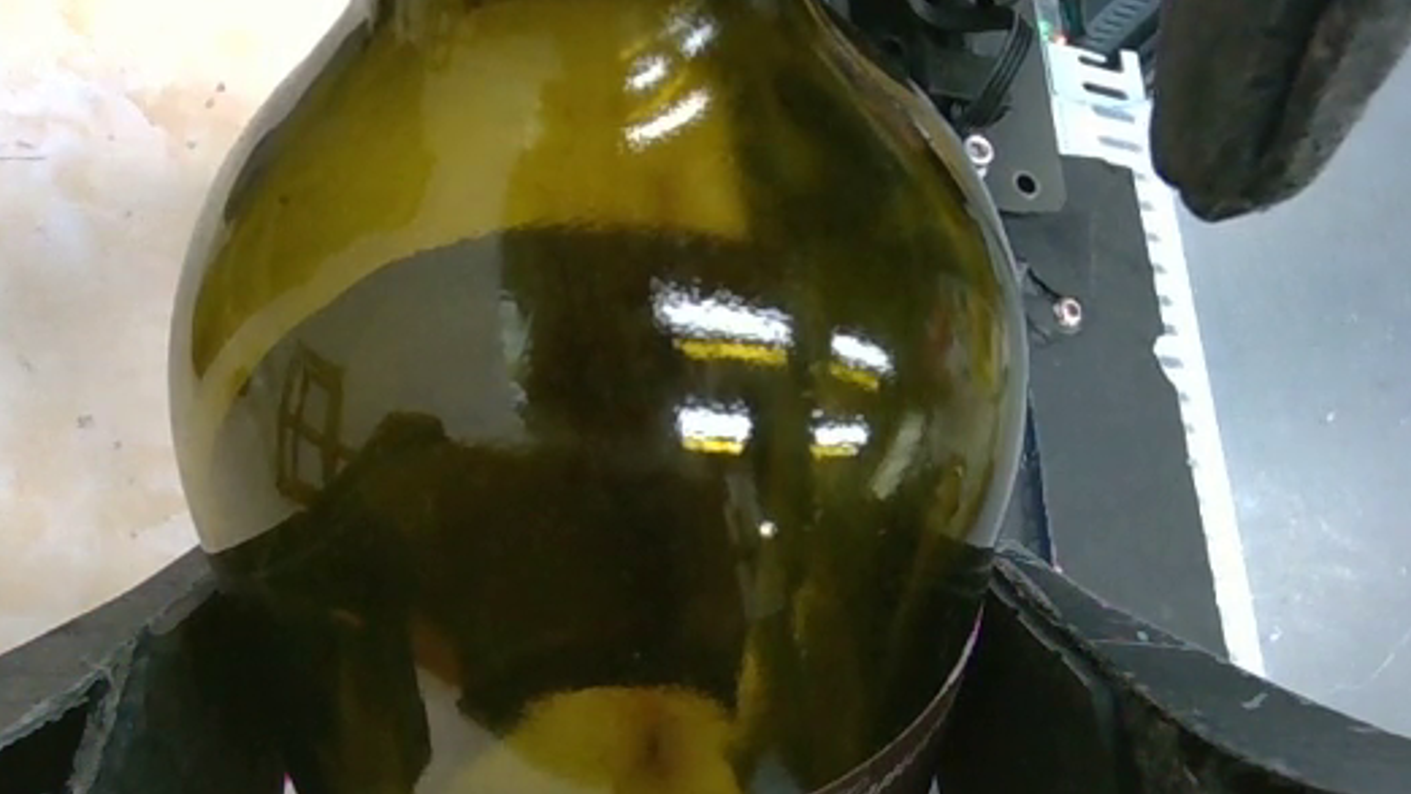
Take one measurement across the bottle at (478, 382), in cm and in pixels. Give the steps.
True size ≈ 6.8 cm
Edge pixels: (174, 382), (1022, 382)
Size in pixels = 1022 - 174 = 848 px
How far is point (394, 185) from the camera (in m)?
0.078
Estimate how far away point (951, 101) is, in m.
0.345
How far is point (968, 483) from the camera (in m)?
0.090
